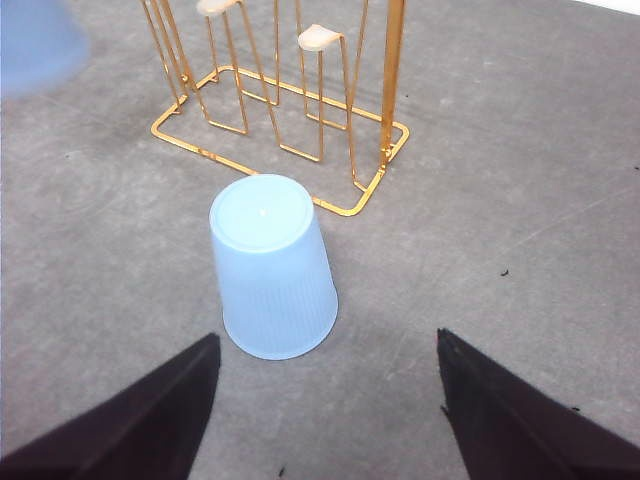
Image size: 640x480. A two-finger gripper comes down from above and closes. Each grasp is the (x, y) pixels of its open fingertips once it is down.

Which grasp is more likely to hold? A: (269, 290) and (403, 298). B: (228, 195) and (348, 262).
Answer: B

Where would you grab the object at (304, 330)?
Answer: [[198, 269], [339, 240]]

